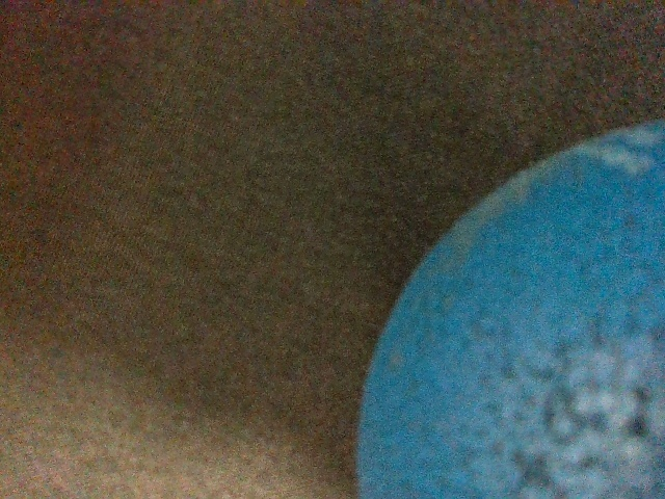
| point x=80, y=51 depth (from camera) | 3.4 in |
| depth at point x=107, y=198 | 3.4 in |
| measured depth of point x=207, y=148 | 3.4 in |
